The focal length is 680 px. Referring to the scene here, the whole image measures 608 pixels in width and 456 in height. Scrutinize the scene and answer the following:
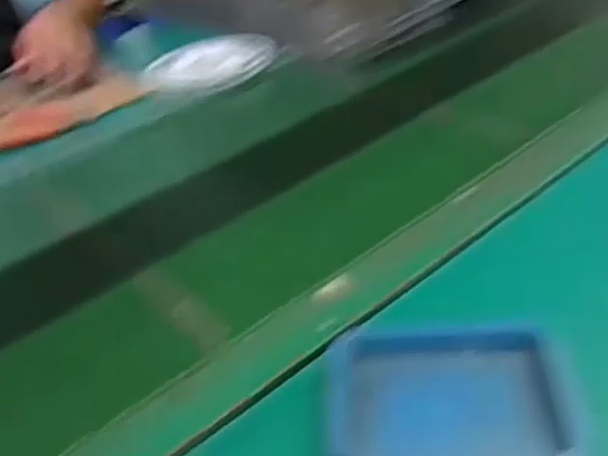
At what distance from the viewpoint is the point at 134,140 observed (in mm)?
969

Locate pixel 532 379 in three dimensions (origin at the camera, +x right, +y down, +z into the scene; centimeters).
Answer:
(14.7, 9.7, 43.4)

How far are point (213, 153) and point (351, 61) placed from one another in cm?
24.8

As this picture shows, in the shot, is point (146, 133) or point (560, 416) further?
point (146, 133)

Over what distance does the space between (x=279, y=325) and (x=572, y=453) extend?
0.226 metres

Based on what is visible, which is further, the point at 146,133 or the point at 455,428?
the point at 146,133

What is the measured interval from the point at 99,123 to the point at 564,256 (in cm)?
64.3

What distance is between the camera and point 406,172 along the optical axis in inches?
30.21

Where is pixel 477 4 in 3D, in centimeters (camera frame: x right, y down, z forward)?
(27.7, -35.6, 107.8)

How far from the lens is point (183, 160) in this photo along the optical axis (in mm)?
1020

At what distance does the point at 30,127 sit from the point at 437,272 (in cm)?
58.8

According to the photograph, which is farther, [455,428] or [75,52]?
[75,52]

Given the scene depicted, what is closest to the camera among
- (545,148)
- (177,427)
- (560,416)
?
(560,416)

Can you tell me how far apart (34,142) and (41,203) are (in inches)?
3.18

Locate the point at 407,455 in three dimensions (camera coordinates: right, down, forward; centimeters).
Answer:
(6.2, 13.7, 40.7)

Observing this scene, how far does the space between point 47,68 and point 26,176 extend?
170mm

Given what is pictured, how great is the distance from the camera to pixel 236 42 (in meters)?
1.073

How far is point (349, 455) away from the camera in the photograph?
40.2cm

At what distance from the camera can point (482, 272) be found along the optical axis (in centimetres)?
54.4

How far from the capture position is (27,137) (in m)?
0.876

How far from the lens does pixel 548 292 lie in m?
0.528

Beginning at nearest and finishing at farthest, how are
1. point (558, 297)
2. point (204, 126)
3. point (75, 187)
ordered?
point (558, 297) < point (75, 187) < point (204, 126)

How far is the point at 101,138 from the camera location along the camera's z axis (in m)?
0.936
